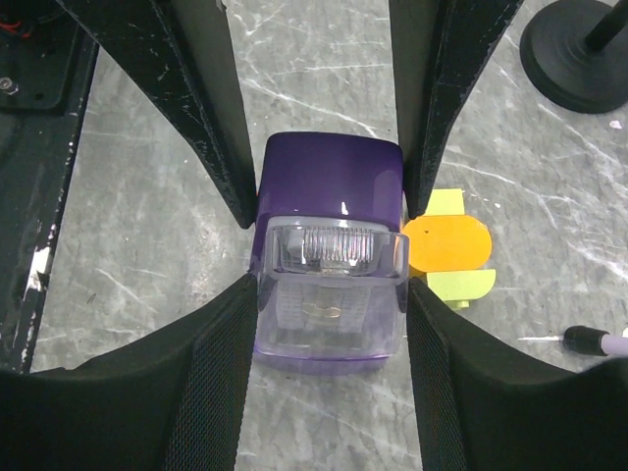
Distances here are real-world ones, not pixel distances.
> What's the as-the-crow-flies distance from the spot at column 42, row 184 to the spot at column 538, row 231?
14.6 inches
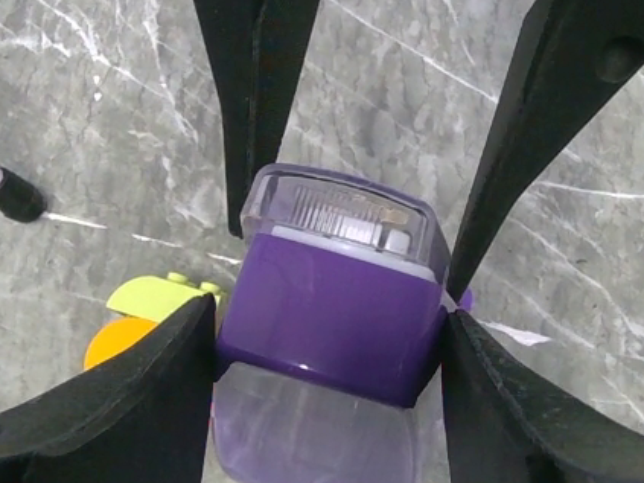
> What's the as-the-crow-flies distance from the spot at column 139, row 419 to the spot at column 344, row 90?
11.3 inches
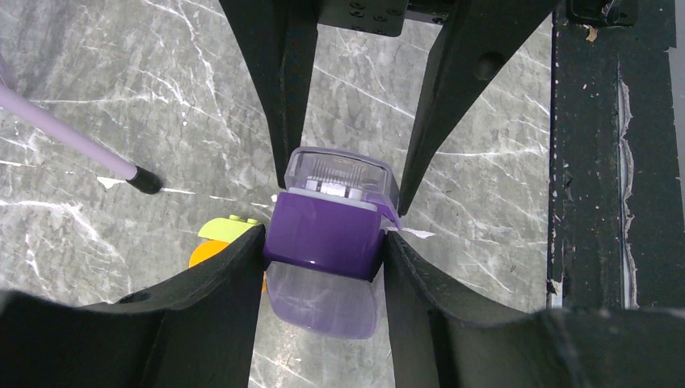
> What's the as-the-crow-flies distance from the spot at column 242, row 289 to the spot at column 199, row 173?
10.1 inches
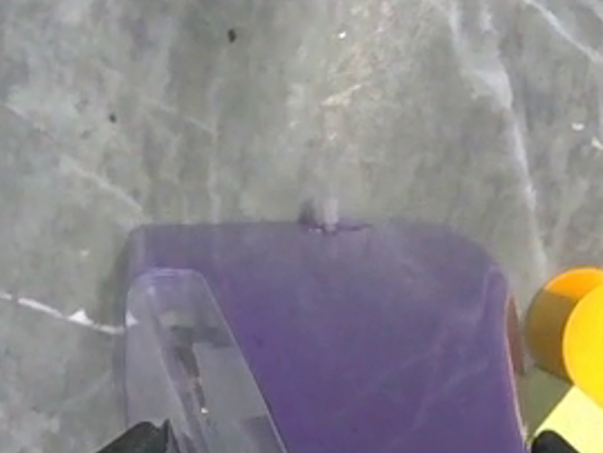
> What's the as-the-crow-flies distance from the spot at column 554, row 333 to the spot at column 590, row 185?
2.1 inches
